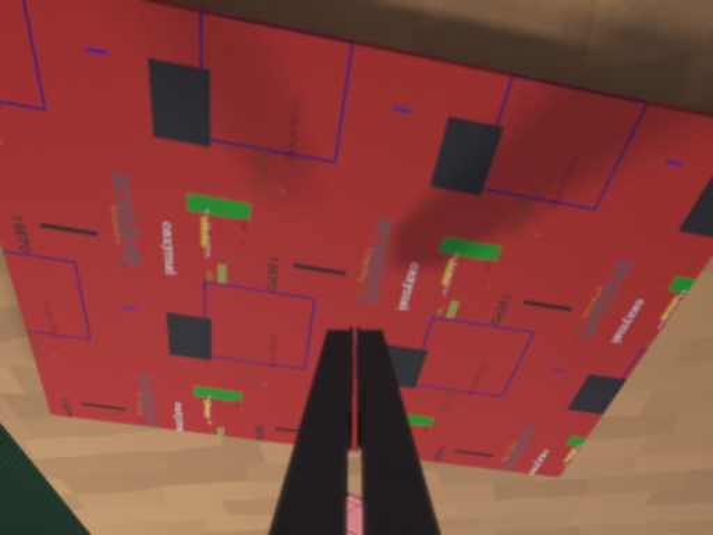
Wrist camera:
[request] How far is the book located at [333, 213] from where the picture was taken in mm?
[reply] 119 mm
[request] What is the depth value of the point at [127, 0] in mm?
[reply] 93 mm
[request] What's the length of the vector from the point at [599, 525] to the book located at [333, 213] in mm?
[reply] 252 mm
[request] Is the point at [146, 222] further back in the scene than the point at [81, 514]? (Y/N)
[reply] N
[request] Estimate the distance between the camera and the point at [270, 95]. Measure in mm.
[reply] 103 mm
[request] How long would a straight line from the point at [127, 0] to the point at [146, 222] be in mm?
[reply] 60 mm
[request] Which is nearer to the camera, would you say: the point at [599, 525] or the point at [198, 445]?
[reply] The point at [198, 445]
